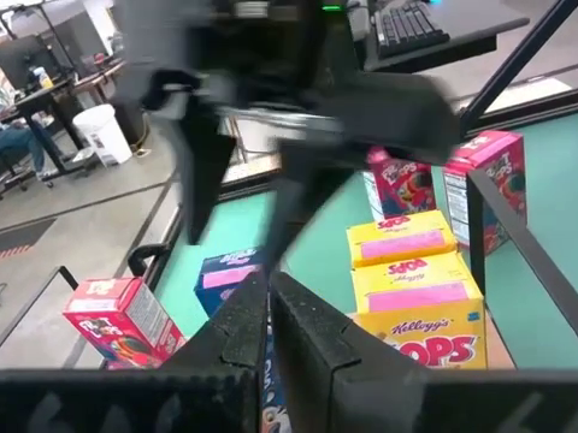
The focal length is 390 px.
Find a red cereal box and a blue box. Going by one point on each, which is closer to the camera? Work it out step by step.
Red cereal box: at (399, 179), depth ~ 48.6 cm
Blue box: at (226, 268), depth ~ 32.1 cm
Compare the depths: 32.1 < 48.6
Answer: blue box
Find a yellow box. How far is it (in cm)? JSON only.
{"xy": [417, 294], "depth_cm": 23.1}
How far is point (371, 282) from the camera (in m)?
0.252
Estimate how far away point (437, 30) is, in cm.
92.1
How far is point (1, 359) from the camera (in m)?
2.120
